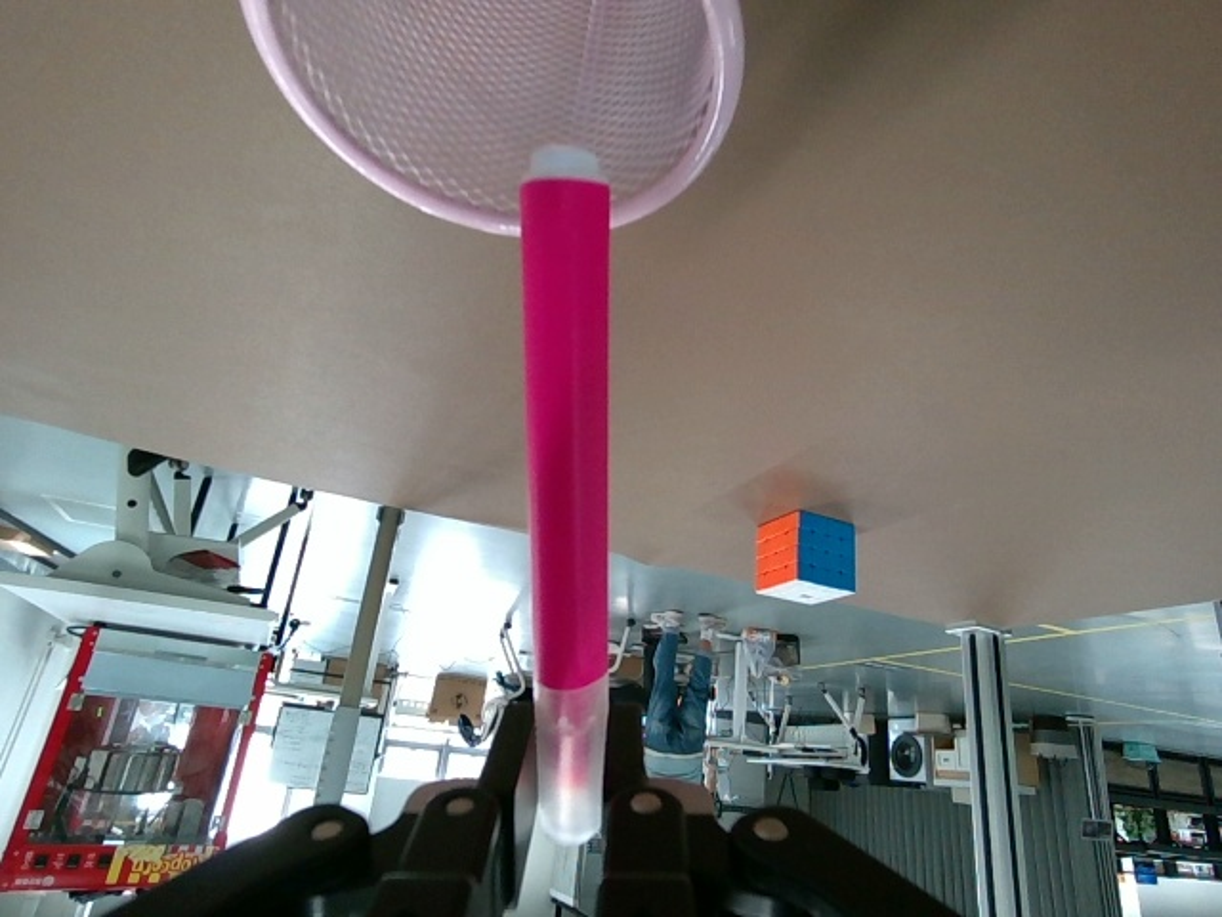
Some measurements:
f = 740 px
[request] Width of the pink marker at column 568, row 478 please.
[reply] 1.3 centimetres
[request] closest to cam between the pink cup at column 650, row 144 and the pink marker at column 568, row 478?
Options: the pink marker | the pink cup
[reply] the pink marker
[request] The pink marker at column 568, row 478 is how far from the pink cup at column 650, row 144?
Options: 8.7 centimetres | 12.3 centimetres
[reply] 8.7 centimetres
